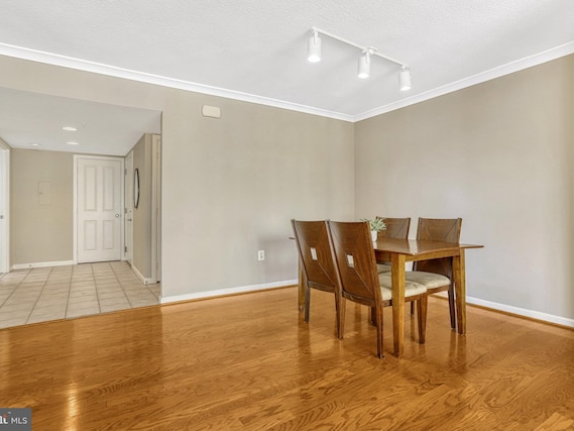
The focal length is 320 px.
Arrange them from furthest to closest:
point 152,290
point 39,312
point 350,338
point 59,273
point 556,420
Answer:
point 59,273, point 152,290, point 39,312, point 350,338, point 556,420

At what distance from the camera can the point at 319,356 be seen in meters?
2.09

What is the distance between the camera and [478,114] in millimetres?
3202

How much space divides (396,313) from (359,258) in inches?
16.4

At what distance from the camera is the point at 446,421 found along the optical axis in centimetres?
144

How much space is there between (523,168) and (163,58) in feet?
10.8

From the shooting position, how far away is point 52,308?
3119 mm

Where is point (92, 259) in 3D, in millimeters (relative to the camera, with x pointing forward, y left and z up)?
(5894, 3574, -815)

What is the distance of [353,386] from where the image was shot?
1733mm

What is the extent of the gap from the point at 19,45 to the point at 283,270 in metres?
3.27

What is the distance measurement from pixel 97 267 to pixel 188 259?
2917 mm

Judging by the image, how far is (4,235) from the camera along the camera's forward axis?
4.88m

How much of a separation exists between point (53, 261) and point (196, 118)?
4210mm

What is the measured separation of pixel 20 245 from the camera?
17.5ft

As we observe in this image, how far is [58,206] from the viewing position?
5617 millimetres

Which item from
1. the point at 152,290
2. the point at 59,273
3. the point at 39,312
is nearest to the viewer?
the point at 39,312

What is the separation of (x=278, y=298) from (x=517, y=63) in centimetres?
316

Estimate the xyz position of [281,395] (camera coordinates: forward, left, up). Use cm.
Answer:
(165, 3, -92)

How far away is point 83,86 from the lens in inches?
112

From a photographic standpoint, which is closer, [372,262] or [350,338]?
[372,262]

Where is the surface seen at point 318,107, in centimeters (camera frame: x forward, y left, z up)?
(419, -41, 140)

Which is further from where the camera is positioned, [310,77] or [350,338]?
[310,77]

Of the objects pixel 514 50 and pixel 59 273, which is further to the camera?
pixel 59 273
